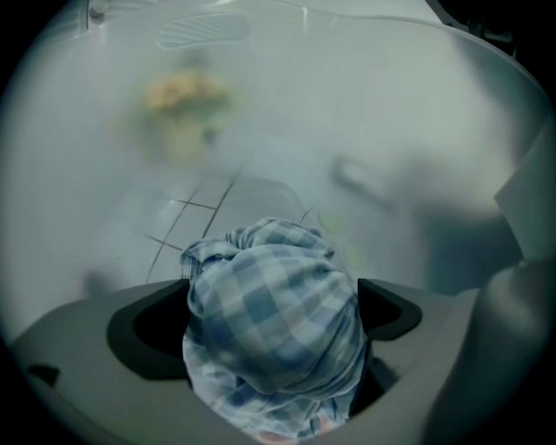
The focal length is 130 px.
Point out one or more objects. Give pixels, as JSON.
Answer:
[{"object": "bunched blue checked cloth", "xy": [270, 318]}]

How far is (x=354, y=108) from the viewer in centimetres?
25.5
